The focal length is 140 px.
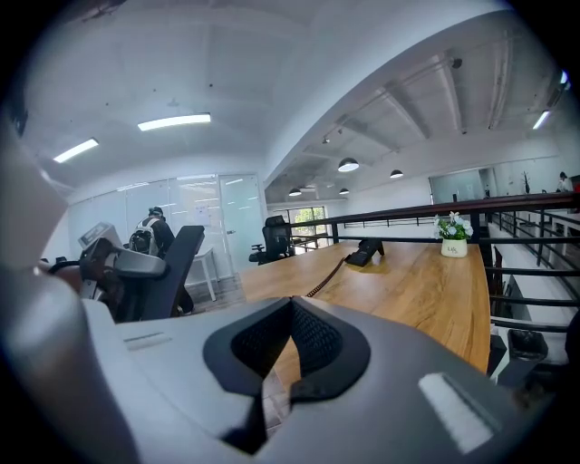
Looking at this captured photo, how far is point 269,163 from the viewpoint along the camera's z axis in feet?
9.926

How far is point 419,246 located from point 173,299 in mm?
1062

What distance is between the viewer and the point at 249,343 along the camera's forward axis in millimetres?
61

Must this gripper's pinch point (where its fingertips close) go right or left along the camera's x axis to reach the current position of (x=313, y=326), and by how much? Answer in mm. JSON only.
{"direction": "right", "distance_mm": 19}

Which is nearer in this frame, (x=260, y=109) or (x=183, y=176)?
(x=260, y=109)

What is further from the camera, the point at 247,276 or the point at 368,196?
the point at 368,196

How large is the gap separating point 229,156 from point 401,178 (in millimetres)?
5805

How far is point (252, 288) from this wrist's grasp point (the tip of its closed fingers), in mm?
534

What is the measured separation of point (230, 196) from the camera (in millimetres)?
3161

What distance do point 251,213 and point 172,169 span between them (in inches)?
87.61

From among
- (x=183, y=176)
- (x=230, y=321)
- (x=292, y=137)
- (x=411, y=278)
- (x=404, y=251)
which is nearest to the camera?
(x=230, y=321)

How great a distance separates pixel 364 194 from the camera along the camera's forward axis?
5.765 m

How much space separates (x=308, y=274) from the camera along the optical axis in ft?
2.105

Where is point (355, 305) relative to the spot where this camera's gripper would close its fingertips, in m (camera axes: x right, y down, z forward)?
(0.183, 0.162, 0.234)

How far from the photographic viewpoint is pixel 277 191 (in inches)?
222.26

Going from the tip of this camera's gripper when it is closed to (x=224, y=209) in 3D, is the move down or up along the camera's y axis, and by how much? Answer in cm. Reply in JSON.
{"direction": "up", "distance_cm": 53.2}

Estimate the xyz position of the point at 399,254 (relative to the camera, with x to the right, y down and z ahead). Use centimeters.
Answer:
(57.3, 13.3, 63.5)

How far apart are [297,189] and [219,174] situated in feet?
11.594

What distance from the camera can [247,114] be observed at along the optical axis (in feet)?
7.715

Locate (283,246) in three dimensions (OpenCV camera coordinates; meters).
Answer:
(-0.173, 0.285, 2.372)

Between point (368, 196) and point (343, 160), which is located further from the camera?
point (368, 196)

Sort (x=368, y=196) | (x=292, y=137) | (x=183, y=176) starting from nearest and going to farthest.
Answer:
1. (x=292, y=137)
2. (x=183, y=176)
3. (x=368, y=196)

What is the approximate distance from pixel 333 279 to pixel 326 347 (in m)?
0.516

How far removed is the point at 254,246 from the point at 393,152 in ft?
18.958

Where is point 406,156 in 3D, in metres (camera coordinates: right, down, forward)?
(4.046, -2.624, 3.766)

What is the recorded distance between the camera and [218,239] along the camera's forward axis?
302.9 centimetres

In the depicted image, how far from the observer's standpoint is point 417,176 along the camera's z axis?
12.319 ft
